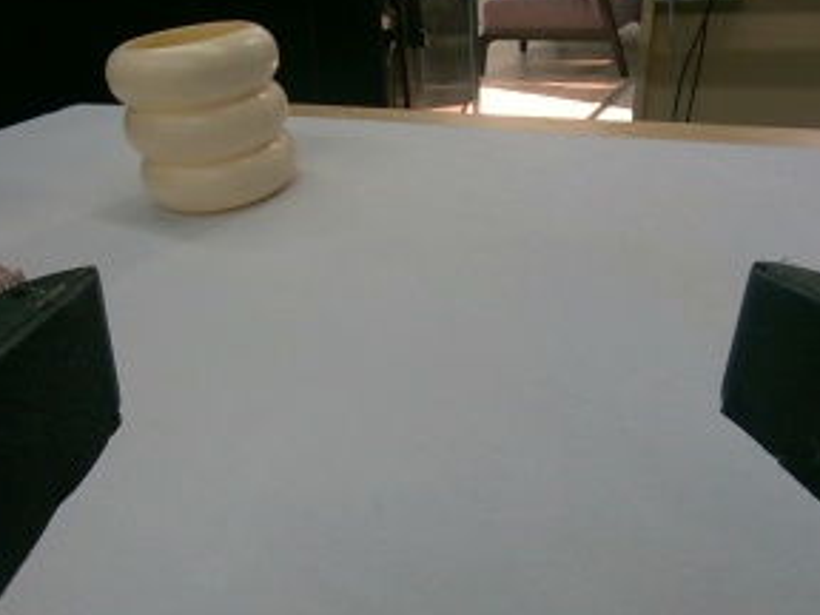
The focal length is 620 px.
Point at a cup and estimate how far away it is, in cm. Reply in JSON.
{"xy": [203, 115], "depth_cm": 35.6}
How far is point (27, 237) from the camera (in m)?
0.395
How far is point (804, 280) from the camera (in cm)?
7.8
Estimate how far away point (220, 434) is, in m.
0.217
